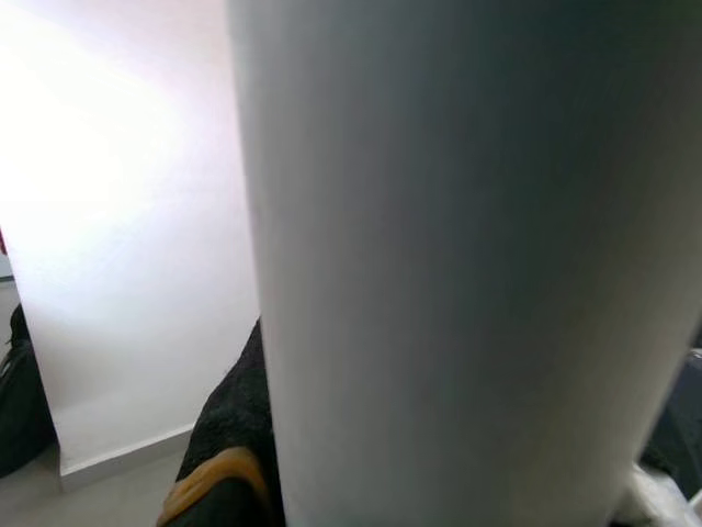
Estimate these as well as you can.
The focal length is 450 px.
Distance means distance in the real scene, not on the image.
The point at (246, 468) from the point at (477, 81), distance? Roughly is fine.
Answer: That's roughly 6 centimetres.
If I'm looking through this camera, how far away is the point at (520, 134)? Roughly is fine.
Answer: Depth: 4 centimetres.
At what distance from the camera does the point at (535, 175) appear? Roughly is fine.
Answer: 4 centimetres or so.
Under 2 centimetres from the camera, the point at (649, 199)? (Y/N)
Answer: N
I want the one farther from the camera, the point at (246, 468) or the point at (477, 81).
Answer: The point at (246, 468) is further away.
